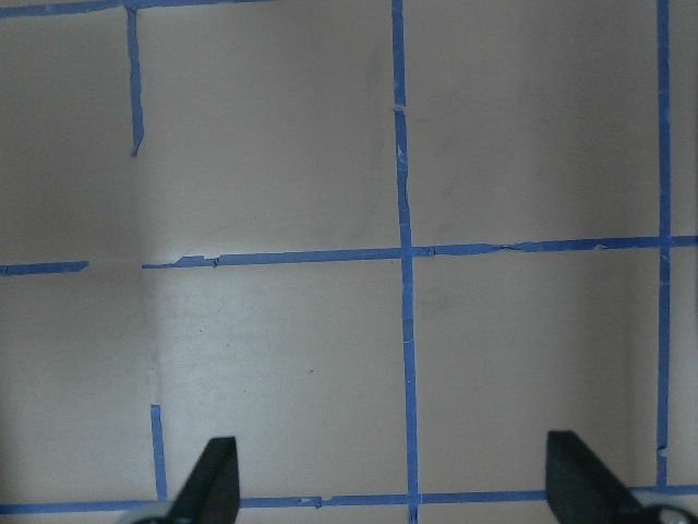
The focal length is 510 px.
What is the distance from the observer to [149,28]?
467 millimetres

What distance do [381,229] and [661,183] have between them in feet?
0.855

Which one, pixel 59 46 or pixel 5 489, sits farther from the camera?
pixel 5 489

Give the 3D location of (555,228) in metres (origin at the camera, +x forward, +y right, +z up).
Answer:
(0.470, 0.189, 0.031)

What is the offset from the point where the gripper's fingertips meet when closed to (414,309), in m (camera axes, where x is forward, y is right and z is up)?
(0.319, 0.048, 0.013)

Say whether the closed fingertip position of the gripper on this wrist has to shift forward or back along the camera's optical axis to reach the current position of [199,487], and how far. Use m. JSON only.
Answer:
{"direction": "back", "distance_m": 0.043}

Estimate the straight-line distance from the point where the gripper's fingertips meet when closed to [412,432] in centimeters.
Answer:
34.7

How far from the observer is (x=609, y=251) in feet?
1.543

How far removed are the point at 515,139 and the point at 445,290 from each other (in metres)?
0.153

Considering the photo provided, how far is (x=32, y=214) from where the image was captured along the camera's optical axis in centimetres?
48.2

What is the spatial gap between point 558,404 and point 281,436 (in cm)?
26.6

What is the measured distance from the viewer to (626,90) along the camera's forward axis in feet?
1.508

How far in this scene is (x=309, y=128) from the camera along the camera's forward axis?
47.0 cm

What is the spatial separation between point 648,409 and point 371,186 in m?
0.337

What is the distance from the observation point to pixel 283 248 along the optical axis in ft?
1.570

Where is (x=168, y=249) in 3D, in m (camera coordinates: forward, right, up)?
(0.481, -0.173, 0.012)

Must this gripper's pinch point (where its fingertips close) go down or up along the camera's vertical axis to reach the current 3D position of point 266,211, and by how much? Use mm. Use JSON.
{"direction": "up", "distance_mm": 105}

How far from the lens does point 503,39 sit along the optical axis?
0.460 m

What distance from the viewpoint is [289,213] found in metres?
0.476

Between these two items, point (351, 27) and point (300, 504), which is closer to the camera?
point (351, 27)

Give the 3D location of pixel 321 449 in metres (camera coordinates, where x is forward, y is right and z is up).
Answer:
(0.491, -0.029, -0.181)

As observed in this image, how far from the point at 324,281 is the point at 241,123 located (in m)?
0.165

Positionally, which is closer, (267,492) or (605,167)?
(605,167)

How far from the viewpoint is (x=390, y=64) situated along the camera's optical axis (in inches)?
18.26

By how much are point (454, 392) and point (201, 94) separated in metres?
0.367
